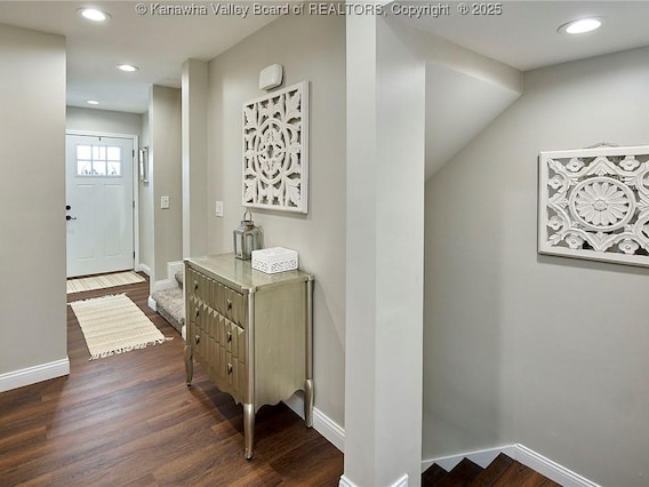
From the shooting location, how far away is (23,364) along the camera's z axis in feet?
8.98

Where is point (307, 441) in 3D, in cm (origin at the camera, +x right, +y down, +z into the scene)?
(-9, 107, 219)

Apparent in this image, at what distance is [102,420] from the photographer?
7.64 feet

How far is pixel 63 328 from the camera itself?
289cm

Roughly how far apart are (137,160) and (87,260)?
62.2 inches

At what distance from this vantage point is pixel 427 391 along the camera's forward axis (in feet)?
9.23

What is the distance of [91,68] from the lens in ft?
11.5

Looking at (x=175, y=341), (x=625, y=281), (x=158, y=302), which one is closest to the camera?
(x=625, y=281)

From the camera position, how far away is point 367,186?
1544 mm

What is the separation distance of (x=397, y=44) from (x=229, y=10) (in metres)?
1.31

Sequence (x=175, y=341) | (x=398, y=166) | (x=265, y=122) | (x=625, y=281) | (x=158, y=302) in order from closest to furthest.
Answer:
1. (x=398, y=166)
2. (x=625, y=281)
3. (x=265, y=122)
4. (x=175, y=341)
5. (x=158, y=302)

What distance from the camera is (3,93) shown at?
8.36 ft

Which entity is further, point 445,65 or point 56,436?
point 56,436

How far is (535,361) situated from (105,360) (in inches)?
117

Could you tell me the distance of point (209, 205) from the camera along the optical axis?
11.1 feet

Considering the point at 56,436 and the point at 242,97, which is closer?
the point at 56,436

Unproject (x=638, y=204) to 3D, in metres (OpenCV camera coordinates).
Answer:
(1.39, -0.17, 1.82)

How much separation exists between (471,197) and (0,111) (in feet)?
9.78

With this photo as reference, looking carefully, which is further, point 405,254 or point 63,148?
point 63,148

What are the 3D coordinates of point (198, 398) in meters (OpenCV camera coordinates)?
(-0.81, 0.99, 2.58)

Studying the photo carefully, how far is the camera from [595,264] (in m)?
1.98

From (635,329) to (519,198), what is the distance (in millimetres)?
811

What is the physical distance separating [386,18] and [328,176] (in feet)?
2.72
